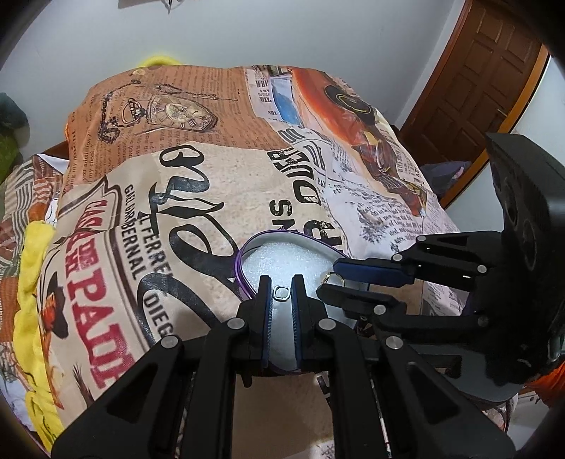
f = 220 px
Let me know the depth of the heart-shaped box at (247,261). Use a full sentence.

From the viewpoint of this photo, the heart-shaped box at (247,261) is 157mm away.

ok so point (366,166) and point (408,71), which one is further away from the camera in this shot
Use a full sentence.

Ranking point (366,166) and point (408,71) by depth, the farther comes out as point (408,71).

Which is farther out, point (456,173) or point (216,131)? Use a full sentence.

As for point (456,173) and point (216,131), the farther away is point (456,173).

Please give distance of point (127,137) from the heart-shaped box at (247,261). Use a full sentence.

The 3D distance between point (127,137) and the heart-shaped box at (247,261) comes to 258mm.

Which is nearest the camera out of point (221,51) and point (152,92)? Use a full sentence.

Comparing point (221,51) with point (152,92), the nearer to the camera is point (152,92).

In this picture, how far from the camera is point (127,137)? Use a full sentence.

Relative to the camera, point (127,137) sits at a depth of 230mm.

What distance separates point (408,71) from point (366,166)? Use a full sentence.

A straight line from point (408,71) to point (366,166) would be 1789mm long.

